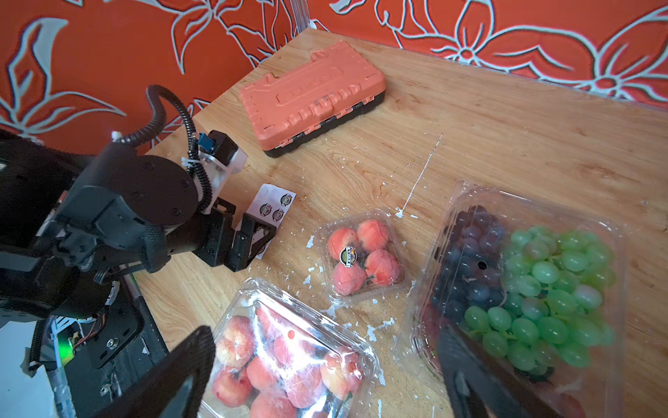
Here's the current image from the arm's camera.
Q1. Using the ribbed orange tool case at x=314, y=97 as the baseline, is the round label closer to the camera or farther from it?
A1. Closer

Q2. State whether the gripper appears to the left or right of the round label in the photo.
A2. Left

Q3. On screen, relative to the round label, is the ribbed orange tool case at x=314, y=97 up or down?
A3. Up

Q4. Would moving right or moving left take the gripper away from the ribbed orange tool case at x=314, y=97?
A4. Right

